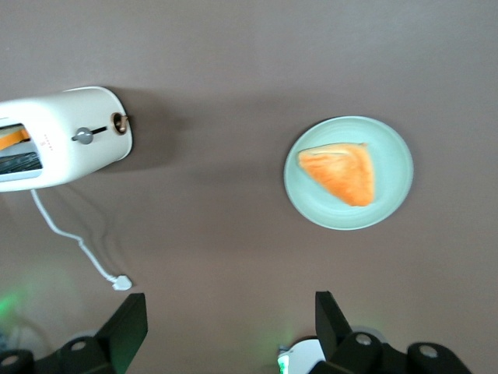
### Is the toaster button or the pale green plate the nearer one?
Closer: the toaster button

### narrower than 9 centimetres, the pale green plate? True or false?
false

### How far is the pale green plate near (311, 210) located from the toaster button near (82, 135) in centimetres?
~38.1 centimetres

